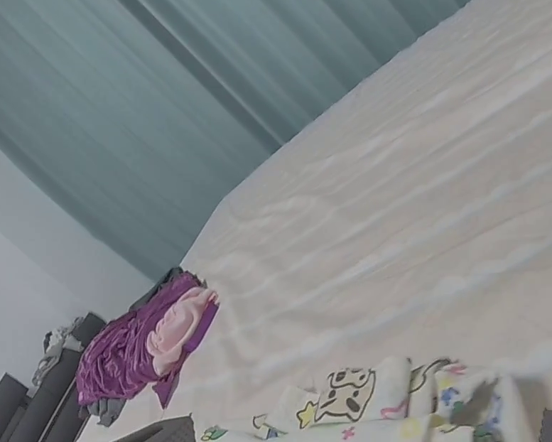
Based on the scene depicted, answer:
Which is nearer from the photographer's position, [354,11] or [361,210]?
[361,210]

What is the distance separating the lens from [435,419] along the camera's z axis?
0.132 m

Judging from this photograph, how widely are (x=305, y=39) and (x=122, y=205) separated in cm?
157.1

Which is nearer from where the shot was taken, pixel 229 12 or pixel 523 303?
pixel 523 303

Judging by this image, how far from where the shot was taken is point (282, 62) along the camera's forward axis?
1.575 meters

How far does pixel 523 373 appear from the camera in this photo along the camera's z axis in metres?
0.149

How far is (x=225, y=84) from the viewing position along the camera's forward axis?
1.709 metres

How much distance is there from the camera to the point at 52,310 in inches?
94.06

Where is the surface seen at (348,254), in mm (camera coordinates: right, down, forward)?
(77, 36, 389)

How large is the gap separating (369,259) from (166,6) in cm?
168.4

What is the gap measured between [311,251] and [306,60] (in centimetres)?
130.1

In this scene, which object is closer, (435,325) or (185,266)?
(435,325)

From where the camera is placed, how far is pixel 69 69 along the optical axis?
1903mm

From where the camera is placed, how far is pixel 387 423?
15.1 cm

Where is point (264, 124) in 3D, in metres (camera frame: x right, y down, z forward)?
(-0.062, -0.465, 1.771)

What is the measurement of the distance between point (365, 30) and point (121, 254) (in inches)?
86.27

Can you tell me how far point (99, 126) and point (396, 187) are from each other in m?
2.098

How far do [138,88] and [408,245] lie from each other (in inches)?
74.92

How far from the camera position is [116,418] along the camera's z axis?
68.6cm

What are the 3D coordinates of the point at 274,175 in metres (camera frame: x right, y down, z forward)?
(-0.006, -0.135, 1.111)

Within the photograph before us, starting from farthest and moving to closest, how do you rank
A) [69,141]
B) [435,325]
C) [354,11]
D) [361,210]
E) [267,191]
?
[69,141]
[354,11]
[267,191]
[361,210]
[435,325]

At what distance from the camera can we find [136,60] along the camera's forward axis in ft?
5.821

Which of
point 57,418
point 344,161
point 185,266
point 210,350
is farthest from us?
point 57,418
